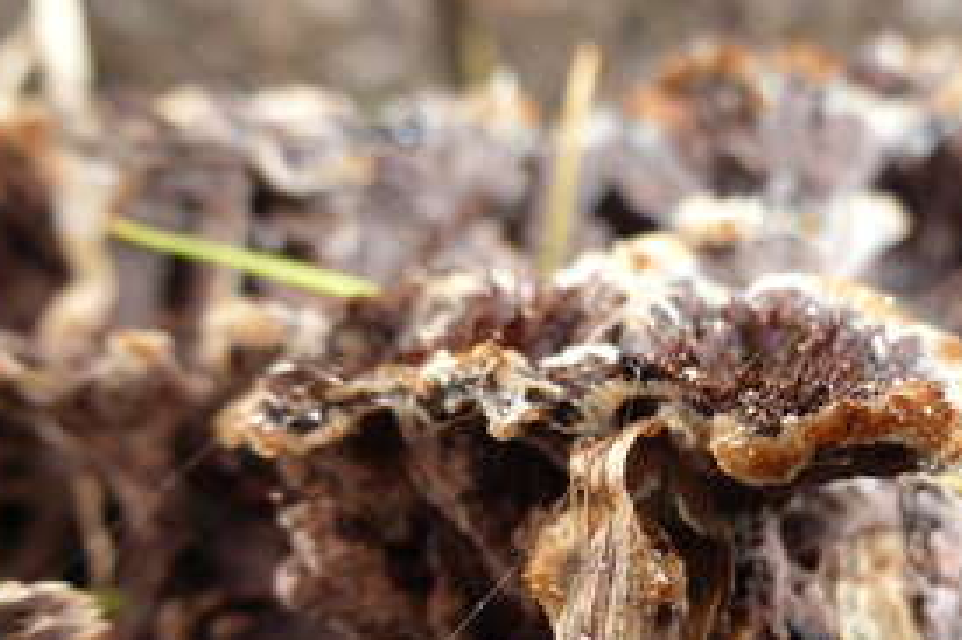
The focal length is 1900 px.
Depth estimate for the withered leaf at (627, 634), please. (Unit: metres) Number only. 0.079
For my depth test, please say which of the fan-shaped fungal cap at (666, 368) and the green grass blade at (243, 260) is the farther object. green grass blade
